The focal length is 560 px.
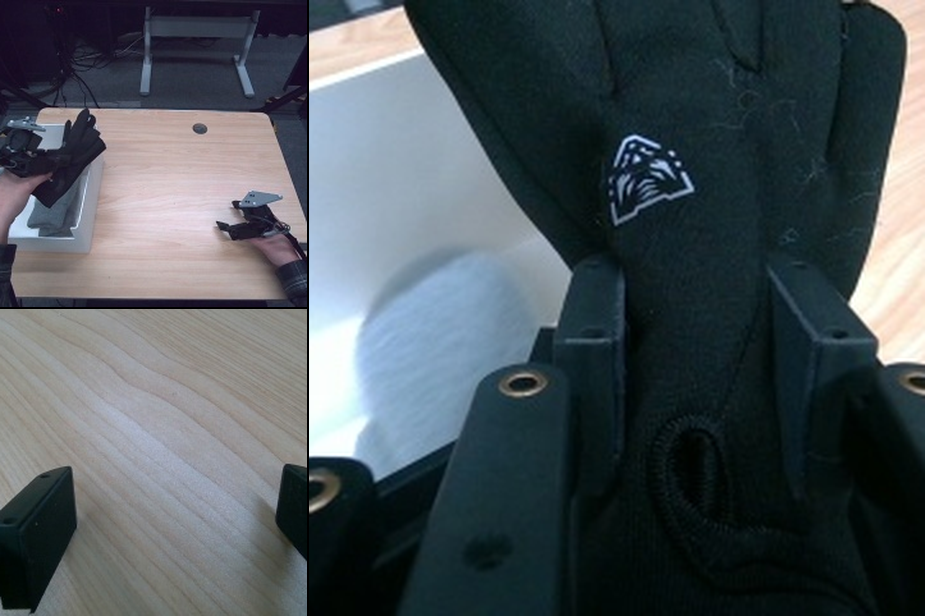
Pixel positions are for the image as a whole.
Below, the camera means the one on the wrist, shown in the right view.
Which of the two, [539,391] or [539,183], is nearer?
[539,391]

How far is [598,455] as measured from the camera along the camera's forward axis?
86mm

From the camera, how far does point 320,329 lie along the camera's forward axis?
301 millimetres

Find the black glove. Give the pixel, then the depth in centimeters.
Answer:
(674, 155), 10.4 centimeters

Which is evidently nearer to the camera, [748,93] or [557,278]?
[748,93]

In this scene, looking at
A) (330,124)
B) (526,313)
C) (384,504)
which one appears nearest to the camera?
(384,504)

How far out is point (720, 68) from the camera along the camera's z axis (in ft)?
0.374

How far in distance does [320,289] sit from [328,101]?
111 millimetres

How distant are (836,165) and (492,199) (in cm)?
19.4

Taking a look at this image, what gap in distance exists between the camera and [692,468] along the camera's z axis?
0.090m

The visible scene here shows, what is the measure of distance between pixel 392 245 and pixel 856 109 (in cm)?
22.3

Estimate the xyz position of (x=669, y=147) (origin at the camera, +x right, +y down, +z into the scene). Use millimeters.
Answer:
(10, -30, 105)

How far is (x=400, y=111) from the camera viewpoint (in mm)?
214

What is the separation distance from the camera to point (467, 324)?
300 mm

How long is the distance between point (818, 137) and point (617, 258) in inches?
2.23

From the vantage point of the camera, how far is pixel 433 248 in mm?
291

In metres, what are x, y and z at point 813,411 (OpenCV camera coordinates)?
(0.030, 0.016, 0.084)

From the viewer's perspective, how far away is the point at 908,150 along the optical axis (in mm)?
395
